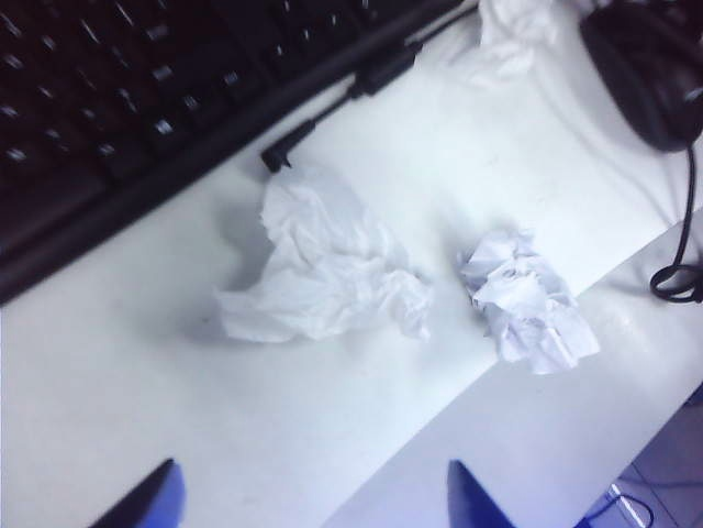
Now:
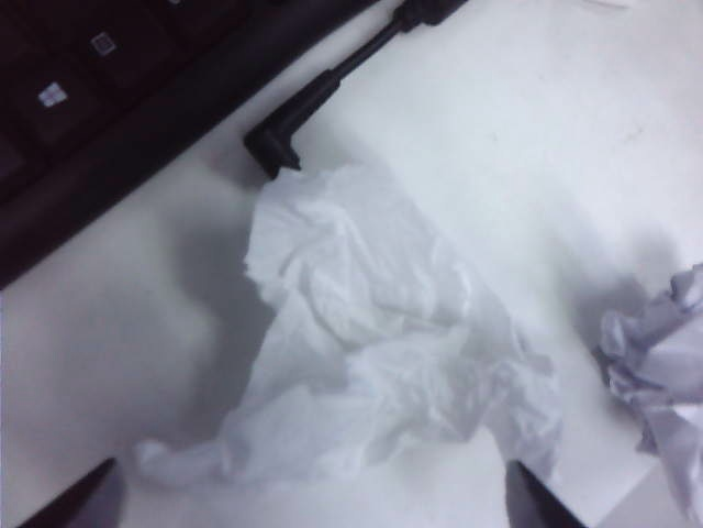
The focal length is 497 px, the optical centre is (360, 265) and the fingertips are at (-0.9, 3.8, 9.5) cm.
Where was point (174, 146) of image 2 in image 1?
[223, 158]
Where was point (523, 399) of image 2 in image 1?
[408, 290]
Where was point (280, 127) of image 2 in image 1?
[281, 148]
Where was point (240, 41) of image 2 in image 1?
[261, 103]
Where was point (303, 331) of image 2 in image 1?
[291, 257]
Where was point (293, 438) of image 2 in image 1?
[286, 294]
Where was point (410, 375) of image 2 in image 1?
[348, 275]
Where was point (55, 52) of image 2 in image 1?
[165, 104]
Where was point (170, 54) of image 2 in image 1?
[224, 109]
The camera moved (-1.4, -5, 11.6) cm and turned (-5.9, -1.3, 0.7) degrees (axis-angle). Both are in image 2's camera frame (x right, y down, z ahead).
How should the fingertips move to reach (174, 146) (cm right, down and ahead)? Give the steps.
Same point in image 1: (223, 158)
Lens distortion: small
Corrected for the turn = (223, 158) rotated by (5.9, 1.3, -0.7) degrees = (230, 106)
Parallax in x = 230 - 174 = 56 px
Pixels from centre = 230 - 360 = -130 px
Depth = (focal length * move right - pixels from centre * move ahead) / parallax = (497 * (-1.4) - (-130) * 11.6) / 56 = (-695.8 - (-1508)) / 56 = 812.2 / 56 = 14.5 cm
Right of the camera = (x - centre x) * depth / focal length = (174 - 360) * 14.5 / 497 = -5.4 cm
Down from the camera = (y - centre y) * depth / focal length = (146 - 265) * 14.5 / 497 = -3.5 cm
Offset = (right, down, depth) - fingertips = (-5.4, -3.5, 14.5) - (-0.9, 3.8, 9.5) = (-4.5, -7.3, 5.0) cm
Between the fingers? no
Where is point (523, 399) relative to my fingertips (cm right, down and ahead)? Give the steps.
Same point in image 1: (408, 290)
Lens distortion: small
Corrected for the turn = (408, 290) rotated by (5.9, 1.3, -0.7) degrees = (419, 238)
Parallax in y = 238 - 399 = -161 px
Pixels from centre = 238 - 265 = -27 px
Depth = (focal length * move down - pixels from centre * move ahead) / parallax = (497 * (-5) - (-27) * 11.6) / (-161) = (-2485 - (-313.2)) / (-161) = -2171.8 / (-161) = 13.5 cm
Right of the camera = (x - centre x) * depth / focal length = (523 - 360) * 13.5 / 497 = 4.4 cm
Down from the camera = (y - centre y) * depth / focal length = (399 - 265) * 13.5 / 497 = 3.6 cm
Offset = (right, down, depth) - fingertips = (4.4, 3.6, 13.5) - (-0.9, 3.8, 9.5) = (5.3, -0.2, 4.0) cm
Between the fingers? no
